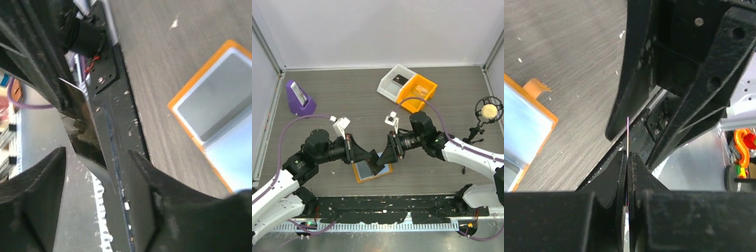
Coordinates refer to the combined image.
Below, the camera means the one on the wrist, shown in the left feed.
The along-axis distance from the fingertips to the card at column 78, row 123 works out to 0.7 centimetres.
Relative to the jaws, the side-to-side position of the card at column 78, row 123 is 1.0 centimetres to the left.
